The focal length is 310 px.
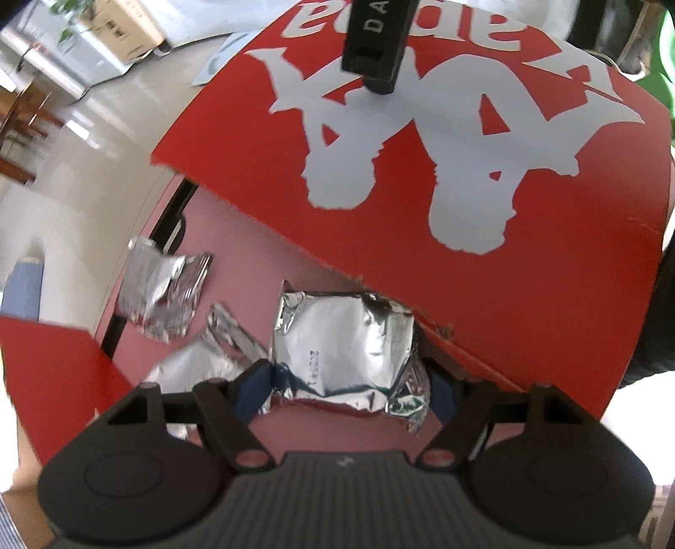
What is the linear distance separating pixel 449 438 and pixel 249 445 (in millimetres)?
47

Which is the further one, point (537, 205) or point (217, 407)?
point (537, 205)

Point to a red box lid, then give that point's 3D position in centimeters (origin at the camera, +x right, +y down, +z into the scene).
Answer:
[443, 190], at (4.4, -4.4, 13.0)

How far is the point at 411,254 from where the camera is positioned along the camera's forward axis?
12.7cm

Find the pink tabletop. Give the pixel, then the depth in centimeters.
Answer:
[262, 262], 19.3 centimeters

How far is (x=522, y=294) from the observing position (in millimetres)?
112

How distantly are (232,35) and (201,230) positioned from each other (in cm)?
91.3

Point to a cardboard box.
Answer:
(122, 30)

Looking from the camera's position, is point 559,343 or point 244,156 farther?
point 244,156

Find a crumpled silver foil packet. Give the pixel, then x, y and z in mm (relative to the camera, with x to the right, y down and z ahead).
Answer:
[346, 338], at (1, 20, 129)

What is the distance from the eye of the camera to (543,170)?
119 mm

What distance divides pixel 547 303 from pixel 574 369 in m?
0.03

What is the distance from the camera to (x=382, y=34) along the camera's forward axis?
0.07m

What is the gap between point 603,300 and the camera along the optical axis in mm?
101

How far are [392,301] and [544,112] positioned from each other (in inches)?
5.20

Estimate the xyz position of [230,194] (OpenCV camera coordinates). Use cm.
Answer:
(-6.3, -5.2, 15.8)

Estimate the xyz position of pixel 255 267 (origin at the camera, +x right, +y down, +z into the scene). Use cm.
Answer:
(-5.6, -1.4, 19.3)

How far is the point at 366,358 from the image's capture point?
0.410 feet

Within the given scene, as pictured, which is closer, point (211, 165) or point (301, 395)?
point (301, 395)

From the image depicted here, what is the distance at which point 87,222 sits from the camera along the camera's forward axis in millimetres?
691

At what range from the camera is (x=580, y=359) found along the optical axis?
3.92 inches
